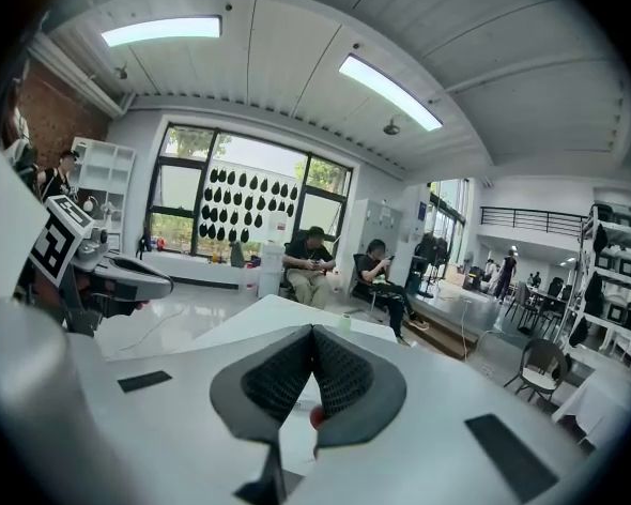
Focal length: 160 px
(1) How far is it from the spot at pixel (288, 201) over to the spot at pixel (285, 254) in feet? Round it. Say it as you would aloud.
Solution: four feet
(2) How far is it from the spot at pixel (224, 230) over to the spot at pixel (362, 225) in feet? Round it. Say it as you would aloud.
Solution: eight feet
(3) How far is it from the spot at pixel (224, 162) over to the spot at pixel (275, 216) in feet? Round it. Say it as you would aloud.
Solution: five feet
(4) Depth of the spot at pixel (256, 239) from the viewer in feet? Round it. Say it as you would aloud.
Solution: nine feet
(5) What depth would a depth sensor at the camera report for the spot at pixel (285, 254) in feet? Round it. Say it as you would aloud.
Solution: seven feet
